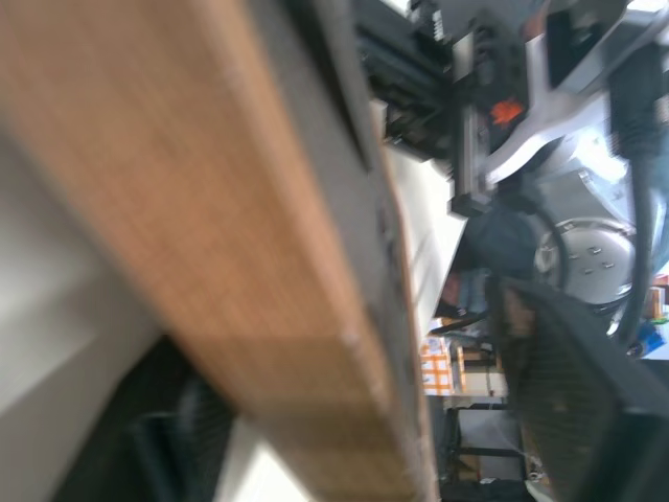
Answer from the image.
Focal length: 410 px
**Question:** Answer this for the image: the spot at (262,99) closer to the camera than the spot at (585,199)? (yes/no)
**Answer:** yes

**Question:** I need to know if the spot at (592,368) is closer than 2.6 centimetres to the camera. (yes/no)
**Answer:** no

**Question:** Let me know the depth of the spot at (635,27). A rough figure will do.
**Answer:** approximately 12 centimetres

**Question:** What's the distance from my viewpoint to the spot at (475,39)? A rough figure will do.
**Answer:** approximately 15 centimetres

